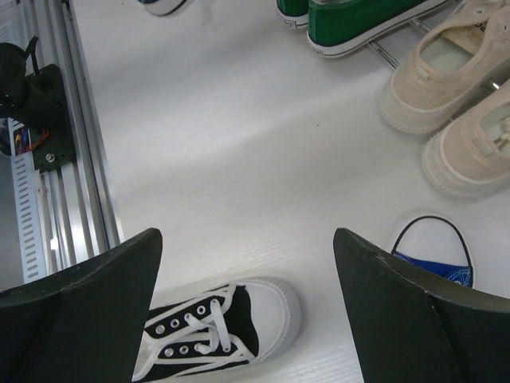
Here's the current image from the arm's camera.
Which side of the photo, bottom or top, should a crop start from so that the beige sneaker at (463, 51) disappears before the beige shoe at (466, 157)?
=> top
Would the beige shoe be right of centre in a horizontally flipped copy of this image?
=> no
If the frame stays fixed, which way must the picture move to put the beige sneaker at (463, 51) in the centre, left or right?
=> left
